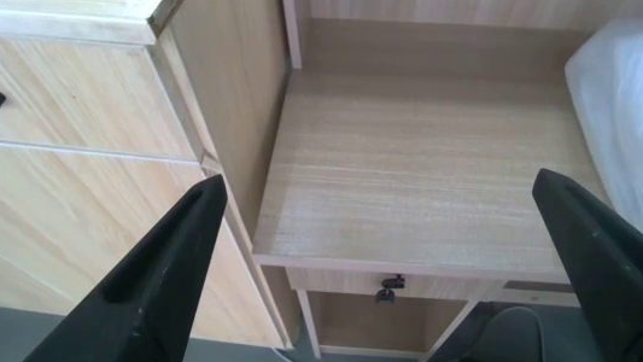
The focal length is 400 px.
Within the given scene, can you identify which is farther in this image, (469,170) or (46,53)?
(469,170)

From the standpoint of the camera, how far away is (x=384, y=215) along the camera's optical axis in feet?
1.368

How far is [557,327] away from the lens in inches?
36.70

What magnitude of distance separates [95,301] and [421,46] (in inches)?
23.22

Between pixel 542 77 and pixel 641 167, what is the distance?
0.238 metres

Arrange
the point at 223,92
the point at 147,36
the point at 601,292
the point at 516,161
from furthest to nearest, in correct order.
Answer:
the point at 516,161
the point at 223,92
the point at 147,36
the point at 601,292

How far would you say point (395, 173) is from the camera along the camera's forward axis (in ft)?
1.479

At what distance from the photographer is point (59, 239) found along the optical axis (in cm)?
52.7

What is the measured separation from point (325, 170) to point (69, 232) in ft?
1.072

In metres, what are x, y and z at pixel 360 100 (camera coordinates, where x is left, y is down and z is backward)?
(-0.050, -0.103, -0.523)

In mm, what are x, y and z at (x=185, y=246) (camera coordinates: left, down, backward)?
(33, 16, -99)

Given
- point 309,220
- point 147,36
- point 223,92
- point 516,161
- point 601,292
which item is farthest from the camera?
point 516,161

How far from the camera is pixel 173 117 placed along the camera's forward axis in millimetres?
300

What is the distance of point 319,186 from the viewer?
1.446 feet

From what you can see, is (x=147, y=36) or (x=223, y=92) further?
(x=223, y=92)

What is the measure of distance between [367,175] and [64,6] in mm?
301

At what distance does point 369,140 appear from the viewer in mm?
481

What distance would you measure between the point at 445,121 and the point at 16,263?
2.241 feet

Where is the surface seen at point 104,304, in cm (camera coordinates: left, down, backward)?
(4.3, 2.5, -8.0)

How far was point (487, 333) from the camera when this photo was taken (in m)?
0.933

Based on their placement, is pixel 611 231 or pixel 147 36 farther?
pixel 147 36

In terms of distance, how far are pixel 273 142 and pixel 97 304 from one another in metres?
0.447

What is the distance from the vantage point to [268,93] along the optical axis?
0.491m
